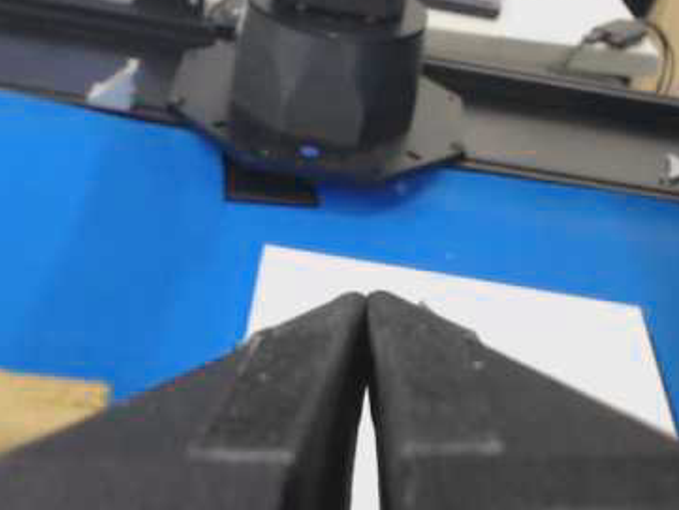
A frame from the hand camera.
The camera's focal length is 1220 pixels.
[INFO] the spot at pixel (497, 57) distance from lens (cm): 110
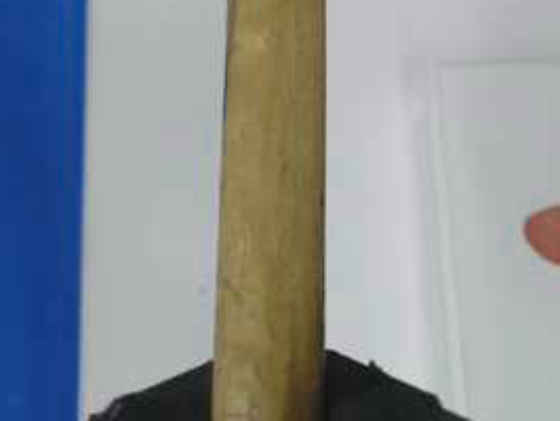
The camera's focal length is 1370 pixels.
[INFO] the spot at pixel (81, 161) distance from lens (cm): 34
